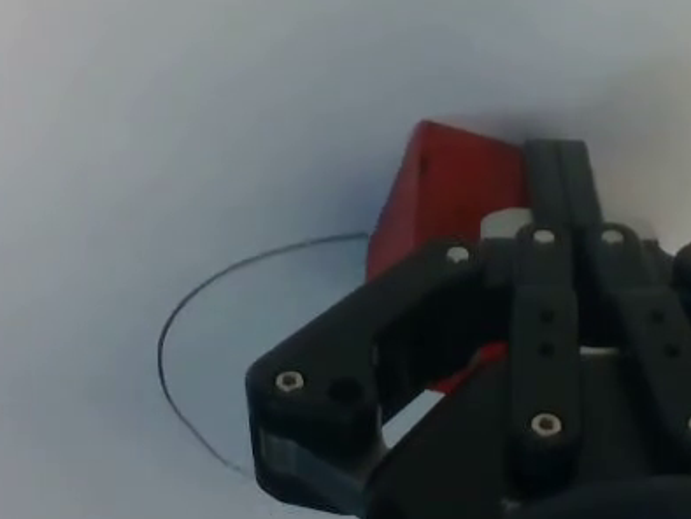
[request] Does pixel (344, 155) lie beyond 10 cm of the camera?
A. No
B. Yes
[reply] B.
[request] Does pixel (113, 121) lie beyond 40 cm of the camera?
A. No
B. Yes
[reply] A.
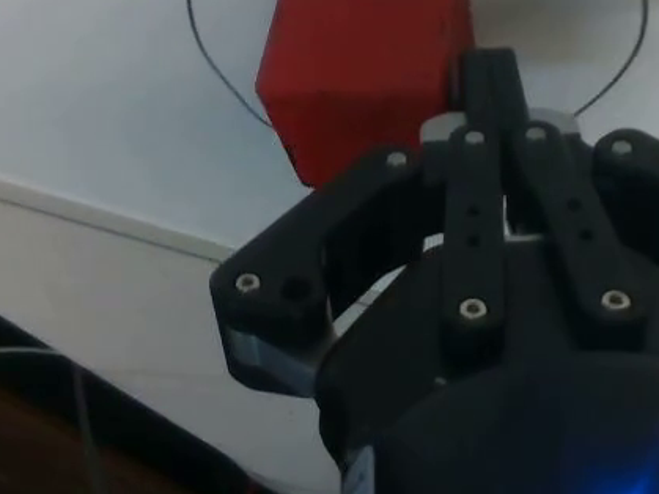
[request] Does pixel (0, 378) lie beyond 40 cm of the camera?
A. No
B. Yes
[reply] B.
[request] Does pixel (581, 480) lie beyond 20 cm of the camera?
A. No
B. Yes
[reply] A.
